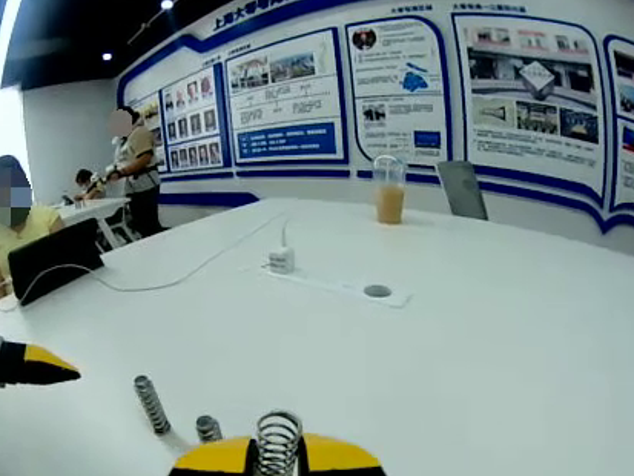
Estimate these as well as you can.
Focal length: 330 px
**From this vantage point, how far off is the surface at [493, 100]?**
Somewhere near 1.642 m.

**The surface at [59, 413] — depth?**
0.206 m or so.

**Estimate depth: the surface at [313, 387].**
Looks like 0.272 m.

**what's the real distance the surface at [398, 74] to the surface at [313, 387]**
Somewhere around 2.142 m.

**What distance separates the surface at [343, 380] from the camera?**
Around 0.282 m.

**is the surface at [125, 86] more distant from the lens than the surface at [464, 260]**
yep

**What is the distance between the camera and the surface at [398, 74]?**
1.925 m, roughly.

**In three-dimensional space, how far apart are the surface at [59, 413] and the surface at [464, 260]?**
About 0.661 m.

